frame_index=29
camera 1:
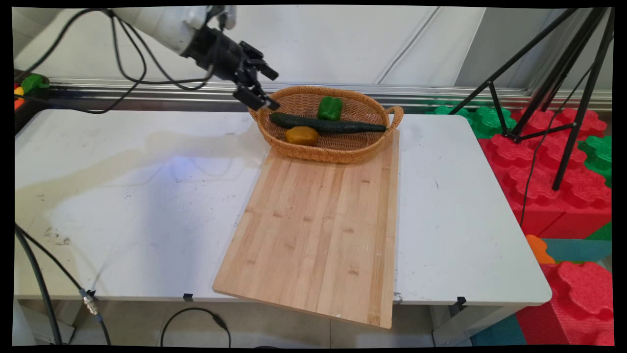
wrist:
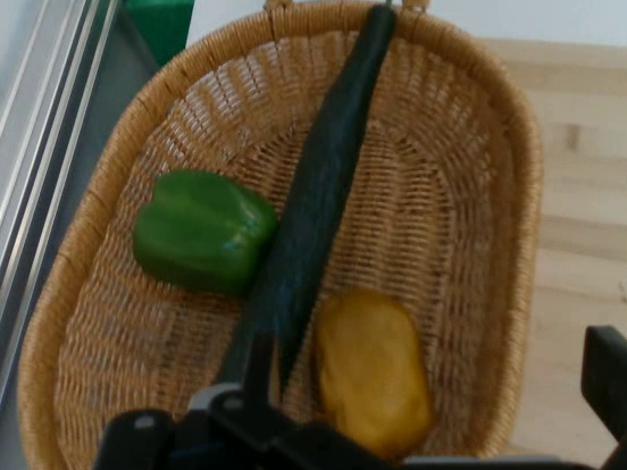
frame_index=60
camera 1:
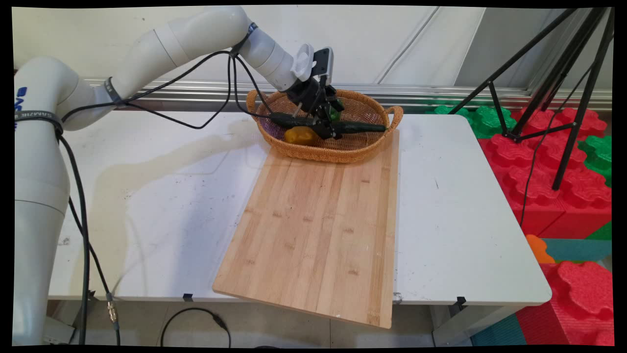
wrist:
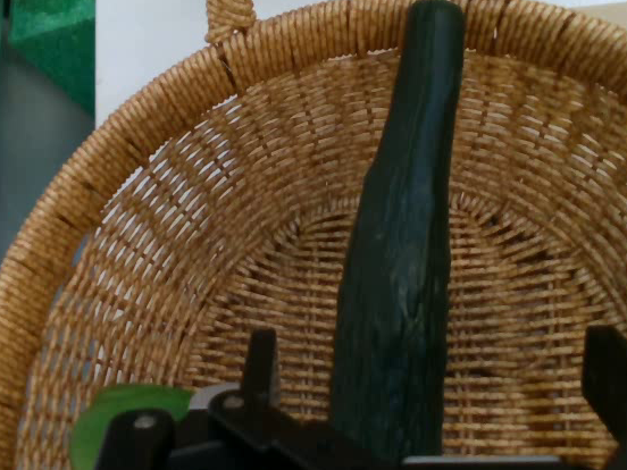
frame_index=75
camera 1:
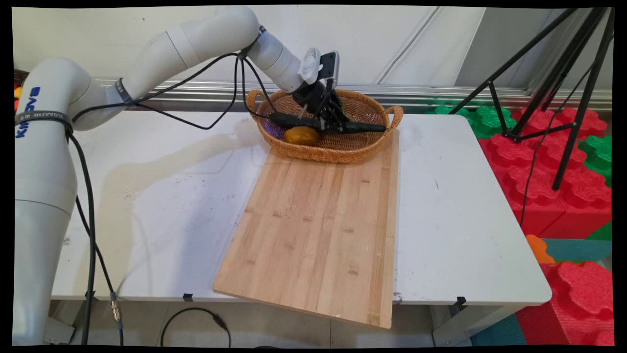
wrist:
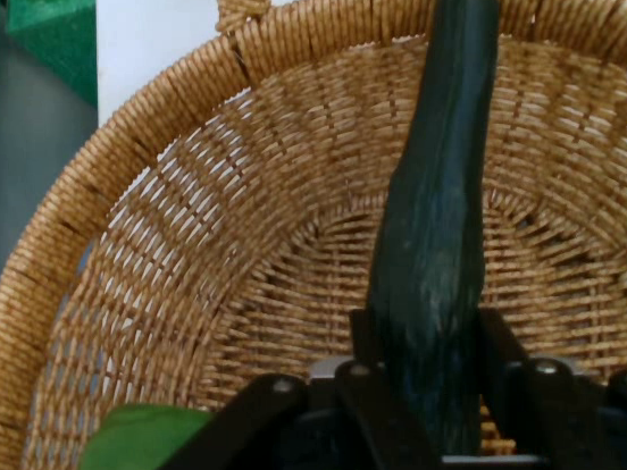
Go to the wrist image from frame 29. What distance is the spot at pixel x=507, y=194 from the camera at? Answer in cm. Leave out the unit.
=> 40.0
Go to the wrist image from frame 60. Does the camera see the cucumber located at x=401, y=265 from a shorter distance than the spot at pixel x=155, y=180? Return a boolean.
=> true
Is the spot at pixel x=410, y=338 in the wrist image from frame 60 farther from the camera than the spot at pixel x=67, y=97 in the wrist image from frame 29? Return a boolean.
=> false
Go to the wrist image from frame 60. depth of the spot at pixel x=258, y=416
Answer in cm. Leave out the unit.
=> 12.3
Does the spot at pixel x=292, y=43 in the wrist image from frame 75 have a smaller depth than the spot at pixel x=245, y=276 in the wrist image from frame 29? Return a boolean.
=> true
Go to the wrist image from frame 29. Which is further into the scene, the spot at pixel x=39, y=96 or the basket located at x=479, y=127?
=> spot at pixel x=39, y=96
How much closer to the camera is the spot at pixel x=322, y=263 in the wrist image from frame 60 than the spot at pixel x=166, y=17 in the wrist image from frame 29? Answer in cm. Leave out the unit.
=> 54.2
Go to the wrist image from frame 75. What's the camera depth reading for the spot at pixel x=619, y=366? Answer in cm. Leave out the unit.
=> 23.0
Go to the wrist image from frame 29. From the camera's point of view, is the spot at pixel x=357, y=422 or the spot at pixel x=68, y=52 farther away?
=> spot at pixel x=68, y=52
